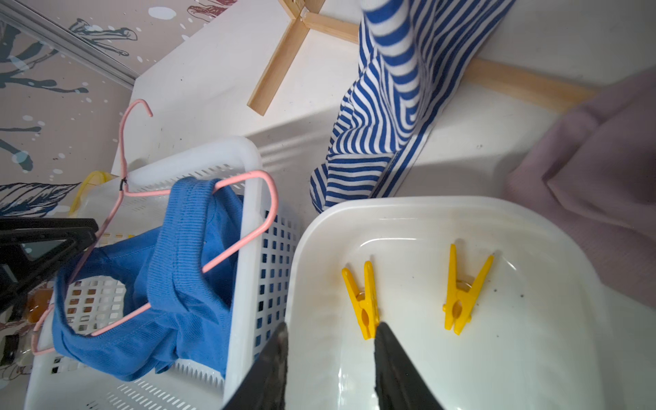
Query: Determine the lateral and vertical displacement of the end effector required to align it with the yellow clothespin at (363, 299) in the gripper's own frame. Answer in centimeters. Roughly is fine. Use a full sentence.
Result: The in-plane displacement from the gripper axis to the yellow clothespin at (363, 299) amounts to 3 cm right and 7 cm down.
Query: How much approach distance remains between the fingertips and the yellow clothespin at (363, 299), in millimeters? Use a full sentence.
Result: Moving straight along its axis, the tool tip reaches the level of the yellow clothespin at (363, 299) after 77 mm.
